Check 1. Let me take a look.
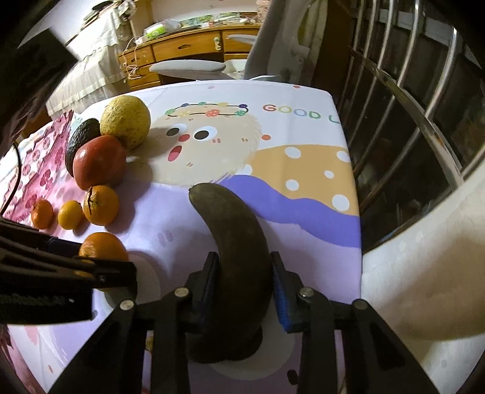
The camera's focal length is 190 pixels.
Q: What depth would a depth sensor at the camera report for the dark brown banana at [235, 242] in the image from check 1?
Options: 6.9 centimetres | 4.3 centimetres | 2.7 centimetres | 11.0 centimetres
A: 11.0 centimetres
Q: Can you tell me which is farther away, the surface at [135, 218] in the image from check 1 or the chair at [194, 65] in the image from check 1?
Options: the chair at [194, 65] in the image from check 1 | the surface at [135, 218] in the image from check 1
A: the chair at [194, 65] in the image from check 1
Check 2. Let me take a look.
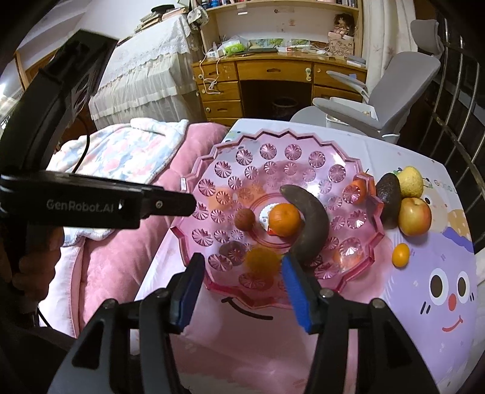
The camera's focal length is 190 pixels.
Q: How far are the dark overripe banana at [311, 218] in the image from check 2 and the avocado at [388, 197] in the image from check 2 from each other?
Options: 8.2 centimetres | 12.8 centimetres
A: 12.8 centimetres
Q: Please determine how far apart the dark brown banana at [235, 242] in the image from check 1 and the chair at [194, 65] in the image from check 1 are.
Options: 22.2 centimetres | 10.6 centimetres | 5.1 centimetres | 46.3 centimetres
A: 46.3 centimetres
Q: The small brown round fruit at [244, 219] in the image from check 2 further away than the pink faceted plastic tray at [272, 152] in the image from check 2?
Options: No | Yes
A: No
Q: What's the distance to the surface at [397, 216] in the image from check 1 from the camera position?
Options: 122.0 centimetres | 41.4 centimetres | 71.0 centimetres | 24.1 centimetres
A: 24.1 centimetres
